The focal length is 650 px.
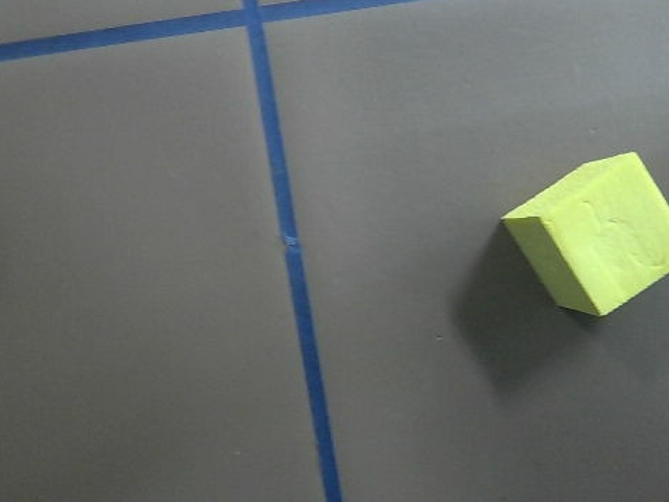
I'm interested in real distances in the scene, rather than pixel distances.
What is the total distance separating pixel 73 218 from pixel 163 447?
14.0 cm

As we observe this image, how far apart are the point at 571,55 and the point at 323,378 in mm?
241

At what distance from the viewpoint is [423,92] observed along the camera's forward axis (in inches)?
15.10

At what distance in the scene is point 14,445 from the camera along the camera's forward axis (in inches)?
14.57

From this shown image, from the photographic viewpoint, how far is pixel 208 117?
1.233 ft

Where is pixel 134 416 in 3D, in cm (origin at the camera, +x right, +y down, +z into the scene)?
(-11.4, 9.5, 37.4)

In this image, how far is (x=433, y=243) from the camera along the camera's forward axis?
384mm

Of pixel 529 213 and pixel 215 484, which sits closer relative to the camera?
pixel 529 213

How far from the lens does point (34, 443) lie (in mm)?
371

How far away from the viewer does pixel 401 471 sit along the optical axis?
384mm

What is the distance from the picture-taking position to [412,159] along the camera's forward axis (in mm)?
383

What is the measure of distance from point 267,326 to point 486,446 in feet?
0.482

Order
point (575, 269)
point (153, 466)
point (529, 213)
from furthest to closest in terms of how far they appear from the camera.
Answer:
point (153, 466), point (529, 213), point (575, 269)

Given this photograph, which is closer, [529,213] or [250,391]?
[529,213]

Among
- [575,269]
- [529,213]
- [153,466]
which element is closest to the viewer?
[575,269]

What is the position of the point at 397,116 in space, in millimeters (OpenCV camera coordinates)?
(37, -79, 383)

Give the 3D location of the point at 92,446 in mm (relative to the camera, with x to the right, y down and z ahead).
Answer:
(-138, 111, 373)

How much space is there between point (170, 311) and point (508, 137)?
0.222m

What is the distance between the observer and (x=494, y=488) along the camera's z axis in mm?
387

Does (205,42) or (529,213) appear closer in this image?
(529,213)

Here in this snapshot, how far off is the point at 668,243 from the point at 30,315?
0.346 meters

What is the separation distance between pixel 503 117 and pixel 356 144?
3.51 inches

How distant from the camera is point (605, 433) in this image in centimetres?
39.1
